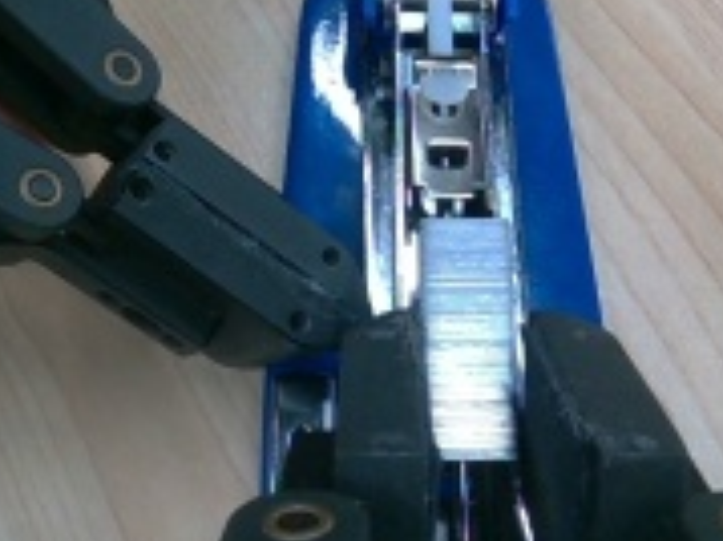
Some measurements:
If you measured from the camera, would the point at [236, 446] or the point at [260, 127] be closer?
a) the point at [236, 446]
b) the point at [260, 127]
a
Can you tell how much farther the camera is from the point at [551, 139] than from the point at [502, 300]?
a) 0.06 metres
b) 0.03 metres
a
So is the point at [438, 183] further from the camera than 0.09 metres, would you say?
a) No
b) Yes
b
